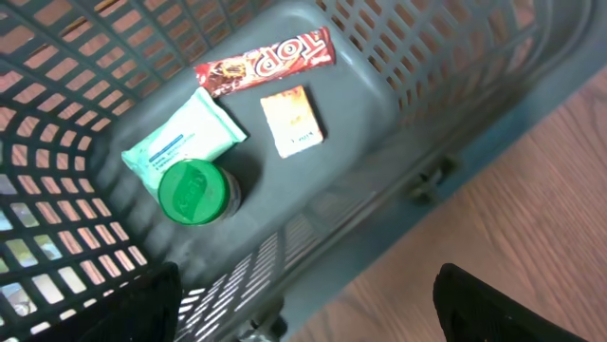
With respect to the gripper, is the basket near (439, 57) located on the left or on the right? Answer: right
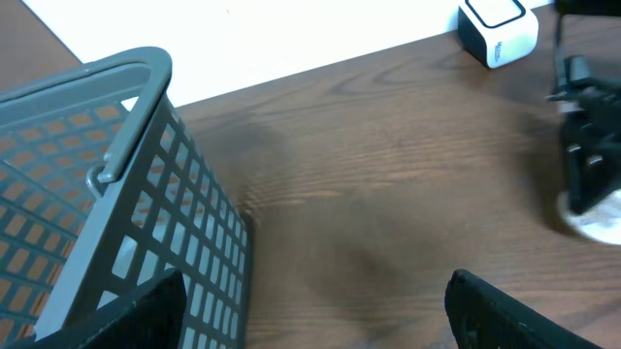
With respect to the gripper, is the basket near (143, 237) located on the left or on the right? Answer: left
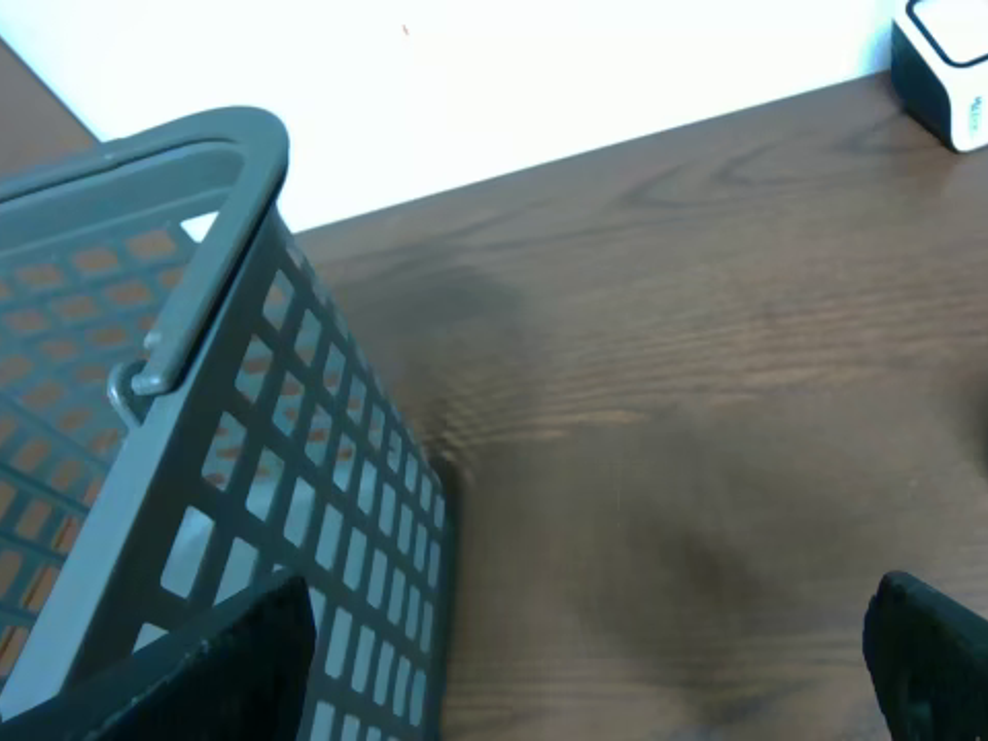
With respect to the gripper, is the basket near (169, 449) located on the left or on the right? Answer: left
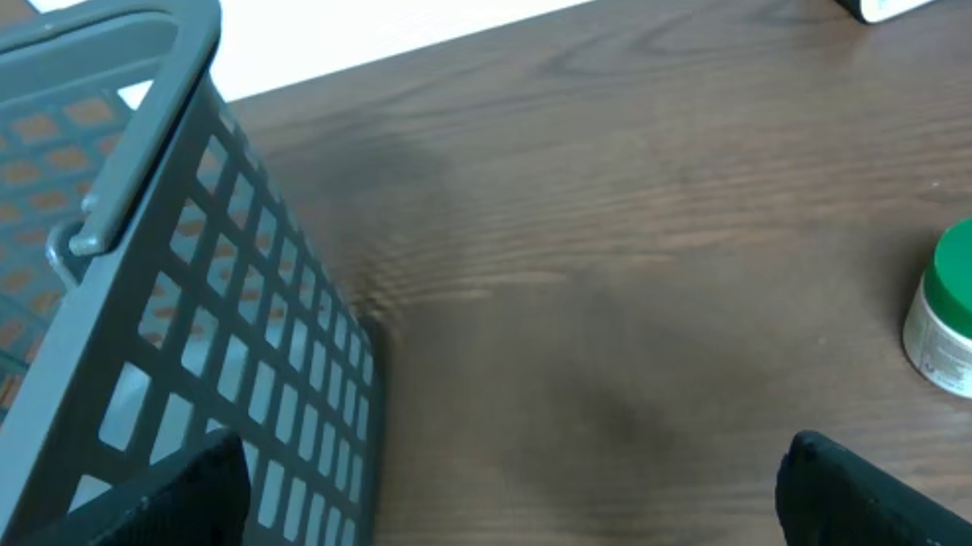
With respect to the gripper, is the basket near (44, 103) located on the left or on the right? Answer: left
